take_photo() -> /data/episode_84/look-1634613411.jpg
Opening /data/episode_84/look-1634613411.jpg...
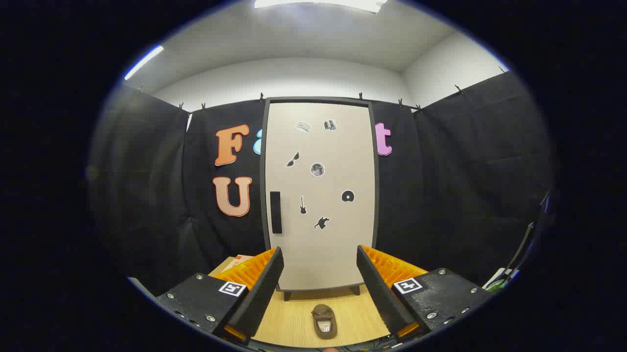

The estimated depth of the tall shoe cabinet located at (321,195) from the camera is 18.3 in.
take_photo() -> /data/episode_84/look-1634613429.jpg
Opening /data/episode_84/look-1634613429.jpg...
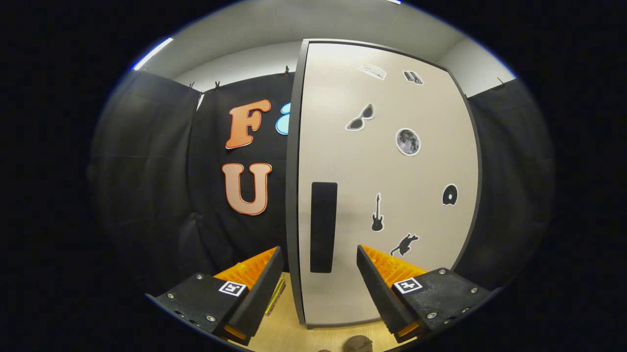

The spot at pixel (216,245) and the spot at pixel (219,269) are 9.3 in apart.
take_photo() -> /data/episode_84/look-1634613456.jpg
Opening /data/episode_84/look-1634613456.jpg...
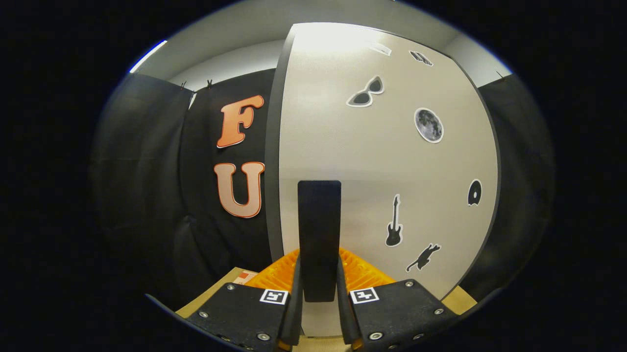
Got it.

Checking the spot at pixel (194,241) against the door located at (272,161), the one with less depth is the door located at (272,161).
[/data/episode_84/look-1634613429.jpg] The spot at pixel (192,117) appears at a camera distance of 29.8 in.
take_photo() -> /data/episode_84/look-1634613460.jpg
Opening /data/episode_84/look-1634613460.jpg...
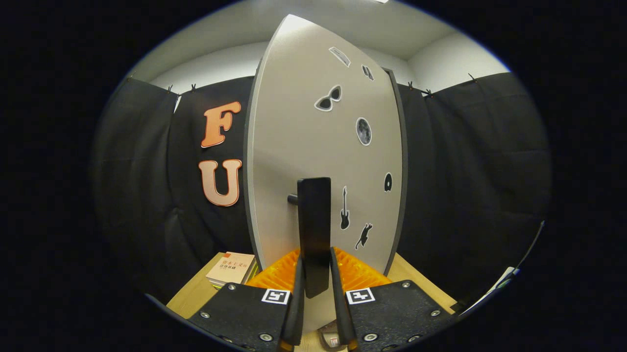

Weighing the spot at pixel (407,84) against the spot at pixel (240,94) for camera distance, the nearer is the spot at pixel (240,94).
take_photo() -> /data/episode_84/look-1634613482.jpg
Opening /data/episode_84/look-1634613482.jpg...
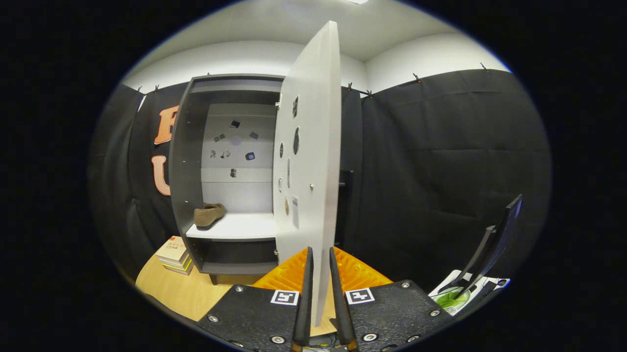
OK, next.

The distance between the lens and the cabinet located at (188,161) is 17.6 in.
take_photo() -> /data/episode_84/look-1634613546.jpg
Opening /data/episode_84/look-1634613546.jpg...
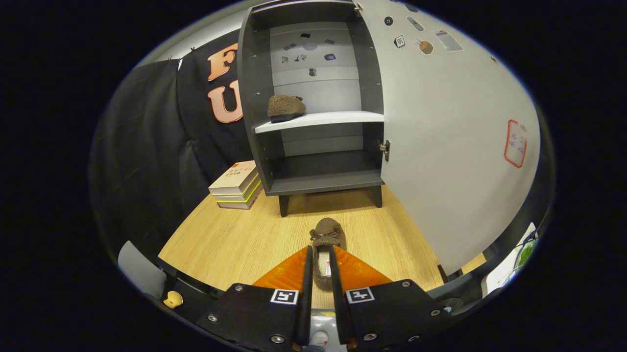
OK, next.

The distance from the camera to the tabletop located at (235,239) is 16.1 in.
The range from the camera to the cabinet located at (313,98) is 21.7 in.
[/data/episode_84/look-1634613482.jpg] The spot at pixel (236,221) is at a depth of 22.3 in.
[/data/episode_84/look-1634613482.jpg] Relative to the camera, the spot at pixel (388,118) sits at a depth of 37.2 in.
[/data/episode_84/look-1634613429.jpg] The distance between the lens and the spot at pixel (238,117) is 29.8 in.
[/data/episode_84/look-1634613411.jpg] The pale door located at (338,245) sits 18.7 in from the camera.
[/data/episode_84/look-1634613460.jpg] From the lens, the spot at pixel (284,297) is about 2.4 in away.
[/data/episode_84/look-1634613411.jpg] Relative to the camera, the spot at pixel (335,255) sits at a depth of 18.8 in.
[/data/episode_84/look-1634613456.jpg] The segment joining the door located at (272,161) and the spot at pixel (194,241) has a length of 38.1 in.
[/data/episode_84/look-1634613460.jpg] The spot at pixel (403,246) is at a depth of 35.0 in.
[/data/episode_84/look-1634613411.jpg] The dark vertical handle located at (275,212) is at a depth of 17.6 in.
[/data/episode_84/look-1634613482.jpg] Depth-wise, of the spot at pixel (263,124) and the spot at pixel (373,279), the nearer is the spot at pixel (373,279).
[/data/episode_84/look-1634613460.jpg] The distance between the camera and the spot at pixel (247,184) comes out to 4.7 in.
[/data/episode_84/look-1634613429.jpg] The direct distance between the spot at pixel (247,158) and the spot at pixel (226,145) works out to 7.0 in.
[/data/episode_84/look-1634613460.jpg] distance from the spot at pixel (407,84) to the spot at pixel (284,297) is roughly 55.5 in
